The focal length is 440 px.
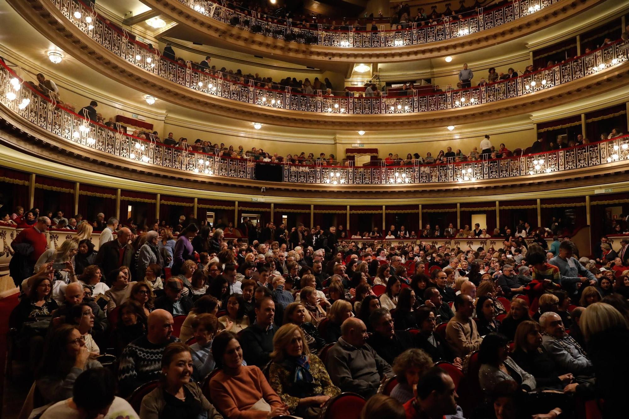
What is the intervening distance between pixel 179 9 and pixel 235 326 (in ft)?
49.2

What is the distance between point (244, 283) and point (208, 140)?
15490 millimetres

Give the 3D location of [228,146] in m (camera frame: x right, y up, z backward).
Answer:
(-3.89, 2.89, -20.02)

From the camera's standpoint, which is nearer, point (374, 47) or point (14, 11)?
point (14, 11)

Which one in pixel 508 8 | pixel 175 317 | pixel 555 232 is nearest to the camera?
pixel 175 317

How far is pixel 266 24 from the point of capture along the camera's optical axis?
63.7 feet

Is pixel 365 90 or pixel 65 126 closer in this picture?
pixel 65 126

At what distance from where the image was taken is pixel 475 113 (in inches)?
728

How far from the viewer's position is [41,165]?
12891 mm

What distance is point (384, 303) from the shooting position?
18.9ft

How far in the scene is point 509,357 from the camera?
148 inches

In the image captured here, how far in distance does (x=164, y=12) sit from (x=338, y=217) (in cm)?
1101

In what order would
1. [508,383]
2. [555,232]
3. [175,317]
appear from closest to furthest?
1. [508,383]
2. [175,317]
3. [555,232]

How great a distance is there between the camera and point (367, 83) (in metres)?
21.1

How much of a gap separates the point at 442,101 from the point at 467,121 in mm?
1434

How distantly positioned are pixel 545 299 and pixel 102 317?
464cm

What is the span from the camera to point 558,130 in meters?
17.5

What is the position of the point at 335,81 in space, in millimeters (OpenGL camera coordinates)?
(1071, 6458, -22234)

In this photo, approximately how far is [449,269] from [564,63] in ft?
39.8

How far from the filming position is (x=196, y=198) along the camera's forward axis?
18.2 m

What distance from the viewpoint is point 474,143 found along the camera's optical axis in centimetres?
2034

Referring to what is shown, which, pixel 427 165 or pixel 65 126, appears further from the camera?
pixel 427 165

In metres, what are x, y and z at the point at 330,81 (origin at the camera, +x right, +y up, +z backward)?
(0.78, 6.47, -22.22)
